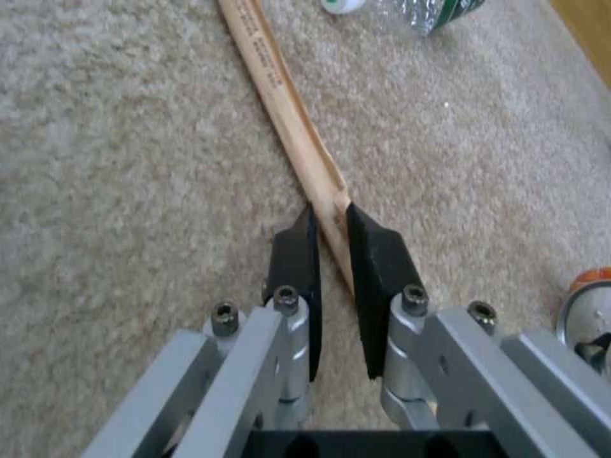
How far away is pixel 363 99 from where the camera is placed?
0.190 meters

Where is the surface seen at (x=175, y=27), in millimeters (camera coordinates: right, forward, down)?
(-58, 138, -67)

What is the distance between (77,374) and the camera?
0.086m

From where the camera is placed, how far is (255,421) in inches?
2.50

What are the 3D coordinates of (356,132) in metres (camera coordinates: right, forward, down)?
(0.029, 0.177, -0.040)

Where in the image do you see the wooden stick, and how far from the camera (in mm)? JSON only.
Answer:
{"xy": [280, 95], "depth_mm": 147}

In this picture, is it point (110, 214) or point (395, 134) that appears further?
point (395, 134)

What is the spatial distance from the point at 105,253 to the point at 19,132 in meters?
0.038

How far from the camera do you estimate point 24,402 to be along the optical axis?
0.261ft

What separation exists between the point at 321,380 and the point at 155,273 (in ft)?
0.225

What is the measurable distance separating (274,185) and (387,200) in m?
0.068

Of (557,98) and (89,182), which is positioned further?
(557,98)

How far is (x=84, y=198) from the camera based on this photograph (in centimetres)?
10.0

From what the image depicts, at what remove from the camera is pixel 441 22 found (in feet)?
0.807

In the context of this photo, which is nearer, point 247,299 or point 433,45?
point 247,299

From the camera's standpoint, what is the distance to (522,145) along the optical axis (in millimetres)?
300

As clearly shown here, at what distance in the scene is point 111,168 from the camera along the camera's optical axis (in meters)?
0.107

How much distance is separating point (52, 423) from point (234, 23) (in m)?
0.135
